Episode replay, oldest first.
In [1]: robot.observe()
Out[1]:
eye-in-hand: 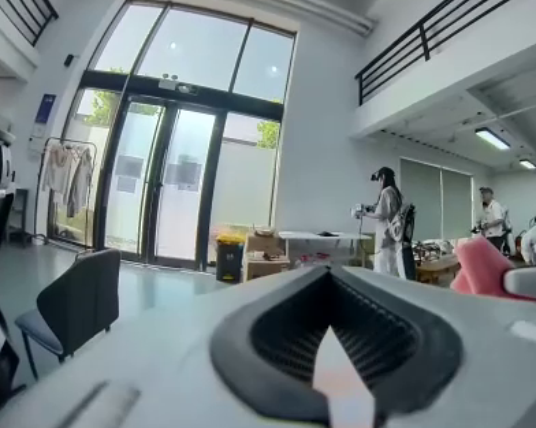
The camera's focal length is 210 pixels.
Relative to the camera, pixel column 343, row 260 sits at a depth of 2.71 meters.
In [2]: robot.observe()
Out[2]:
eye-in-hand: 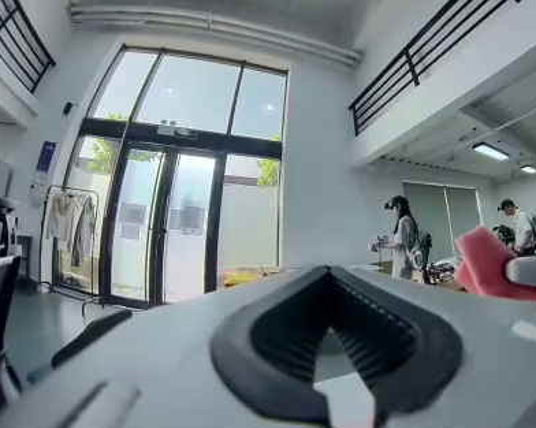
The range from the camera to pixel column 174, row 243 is 2.95 meters.
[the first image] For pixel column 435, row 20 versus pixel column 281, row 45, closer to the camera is pixel column 435, row 20.
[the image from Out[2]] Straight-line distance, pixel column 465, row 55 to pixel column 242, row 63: 3.65 meters.
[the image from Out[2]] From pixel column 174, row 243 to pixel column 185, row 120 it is 1.85 meters.
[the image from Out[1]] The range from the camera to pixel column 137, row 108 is 2.76 meters.
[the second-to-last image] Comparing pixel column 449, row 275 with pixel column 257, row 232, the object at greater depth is pixel column 449, row 275.
